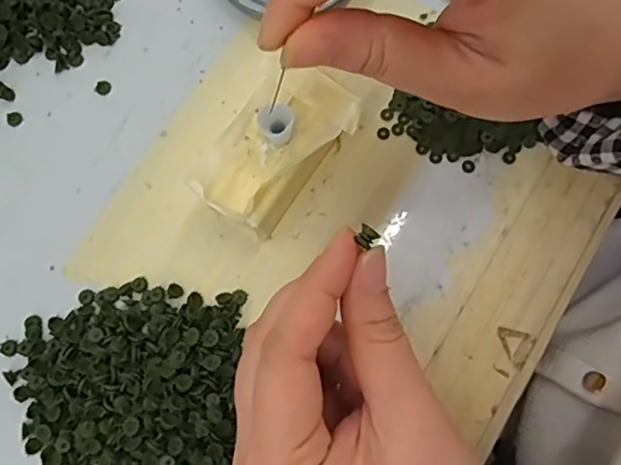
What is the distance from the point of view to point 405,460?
0.564 ft

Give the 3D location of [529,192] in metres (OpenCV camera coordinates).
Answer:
(0.100, -0.018, 0.261)

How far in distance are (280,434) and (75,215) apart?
15.9 centimetres

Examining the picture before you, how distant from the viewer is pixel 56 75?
280 mm

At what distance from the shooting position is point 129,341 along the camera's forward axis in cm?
24.6

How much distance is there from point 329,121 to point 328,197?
0.042 meters

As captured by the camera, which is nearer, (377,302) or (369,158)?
(377,302)

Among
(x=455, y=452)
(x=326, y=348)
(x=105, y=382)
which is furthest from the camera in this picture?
(x=105, y=382)

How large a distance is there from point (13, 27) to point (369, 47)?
0.655ft

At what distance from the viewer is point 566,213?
10.12 inches

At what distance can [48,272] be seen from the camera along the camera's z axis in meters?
0.265

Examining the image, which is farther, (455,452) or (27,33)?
(27,33)

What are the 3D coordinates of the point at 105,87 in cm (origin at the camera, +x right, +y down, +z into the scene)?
(-10.0, -7.1, 27.8)

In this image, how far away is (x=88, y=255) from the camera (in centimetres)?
26.6

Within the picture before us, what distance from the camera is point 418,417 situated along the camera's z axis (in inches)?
6.99

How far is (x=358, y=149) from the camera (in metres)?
0.264

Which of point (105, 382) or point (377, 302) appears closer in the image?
point (377, 302)

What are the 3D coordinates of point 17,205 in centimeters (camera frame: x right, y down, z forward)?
(-13.9, -1.3, 27.2)

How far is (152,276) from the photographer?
0.856ft

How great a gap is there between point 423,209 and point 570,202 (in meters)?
0.066

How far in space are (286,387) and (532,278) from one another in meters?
0.137

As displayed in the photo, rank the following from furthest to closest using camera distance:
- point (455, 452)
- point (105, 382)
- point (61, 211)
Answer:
point (61, 211)
point (105, 382)
point (455, 452)
